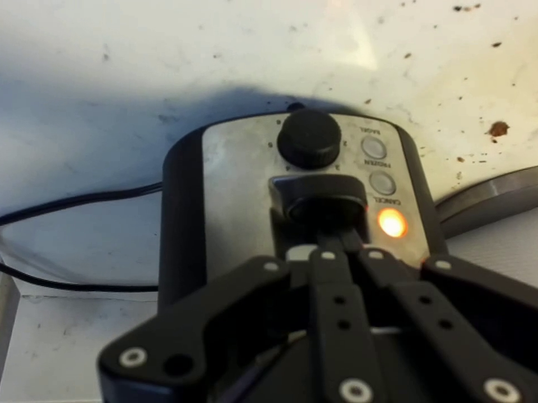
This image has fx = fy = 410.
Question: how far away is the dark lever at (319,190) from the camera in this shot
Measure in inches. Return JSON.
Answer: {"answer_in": 6.6}

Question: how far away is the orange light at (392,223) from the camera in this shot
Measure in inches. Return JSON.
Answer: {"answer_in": 7.1}

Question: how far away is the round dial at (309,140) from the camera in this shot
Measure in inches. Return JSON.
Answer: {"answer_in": 7.1}

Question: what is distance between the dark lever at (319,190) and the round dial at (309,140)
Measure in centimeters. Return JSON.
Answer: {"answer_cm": 2.6}

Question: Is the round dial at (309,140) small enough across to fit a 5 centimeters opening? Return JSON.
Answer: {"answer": true}

